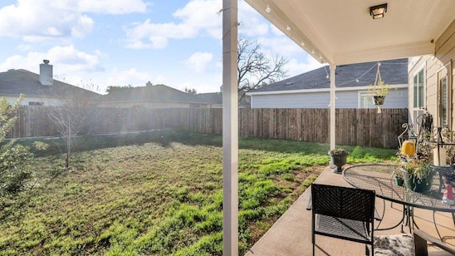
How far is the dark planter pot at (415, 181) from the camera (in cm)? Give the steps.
Edge pixels: (404, 182), (432, 182)
Physical size ≈ 23.5 cm
Apparent size = 432 - 404 = 28 px
Focal length ≈ 210 px
Depth = focal length × physical size / apparent size = 210 × 23.5 / 28 = 176.2 cm
